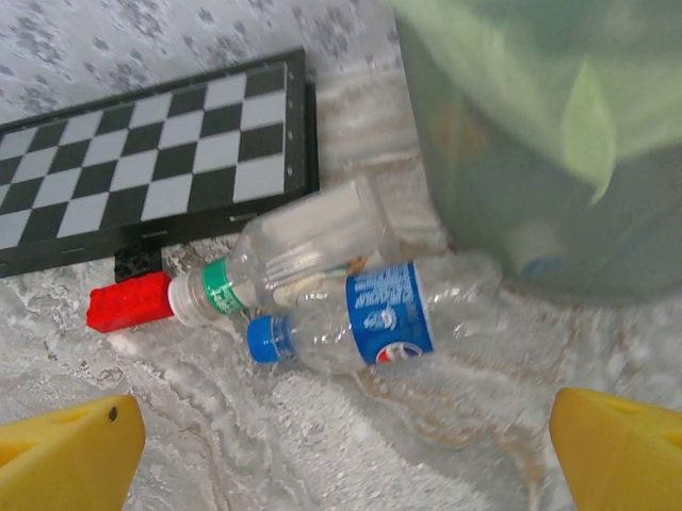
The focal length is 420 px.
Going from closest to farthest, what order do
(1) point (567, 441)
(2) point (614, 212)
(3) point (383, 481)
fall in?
1. (1) point (567, 441)
2. (2) point (614, 212)
3. (3) point (383, 481)

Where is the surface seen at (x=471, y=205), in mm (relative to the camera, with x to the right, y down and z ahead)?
(74, -29, 237)

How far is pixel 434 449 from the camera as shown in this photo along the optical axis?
239 millimetres

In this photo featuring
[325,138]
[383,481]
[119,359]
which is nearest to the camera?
[383,481]

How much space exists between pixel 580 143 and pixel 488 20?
0.05 m

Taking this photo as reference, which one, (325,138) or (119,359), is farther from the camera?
(325,138)

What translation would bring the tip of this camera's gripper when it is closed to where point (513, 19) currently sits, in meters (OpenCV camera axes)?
(0.047, -0.102, 0.023)

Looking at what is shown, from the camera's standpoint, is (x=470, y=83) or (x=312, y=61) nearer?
(x=470, y=83)

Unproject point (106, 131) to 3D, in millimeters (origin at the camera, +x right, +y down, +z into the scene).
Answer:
(-232, -123, 406)

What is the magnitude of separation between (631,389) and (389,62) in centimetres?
36.7

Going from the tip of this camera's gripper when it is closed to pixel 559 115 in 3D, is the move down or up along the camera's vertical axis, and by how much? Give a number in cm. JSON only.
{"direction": "up", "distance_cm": 7.8}

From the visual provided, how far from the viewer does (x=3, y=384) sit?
1.083 feet

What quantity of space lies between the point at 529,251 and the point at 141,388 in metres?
0.28

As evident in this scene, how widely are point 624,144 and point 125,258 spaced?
13.67 inches

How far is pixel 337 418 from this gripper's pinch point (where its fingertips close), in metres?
0.18

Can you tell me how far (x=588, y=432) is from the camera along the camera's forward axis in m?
0.08

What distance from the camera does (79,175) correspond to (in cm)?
38.0

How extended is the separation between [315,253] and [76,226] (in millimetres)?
222

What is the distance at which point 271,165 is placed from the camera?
12.98 inches

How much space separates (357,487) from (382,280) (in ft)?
0.39

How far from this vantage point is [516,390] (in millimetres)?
245

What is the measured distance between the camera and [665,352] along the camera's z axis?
9.33 inches

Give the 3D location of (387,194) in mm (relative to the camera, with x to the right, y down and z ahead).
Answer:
(37, -50, 341)

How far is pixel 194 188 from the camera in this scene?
1.101 ft

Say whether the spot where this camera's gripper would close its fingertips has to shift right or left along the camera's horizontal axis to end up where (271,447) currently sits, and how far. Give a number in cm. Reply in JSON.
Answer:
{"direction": "left", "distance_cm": 4.6}

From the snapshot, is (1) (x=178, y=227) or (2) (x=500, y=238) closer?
(2) (x=500, y=238)

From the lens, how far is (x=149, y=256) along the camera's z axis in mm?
346
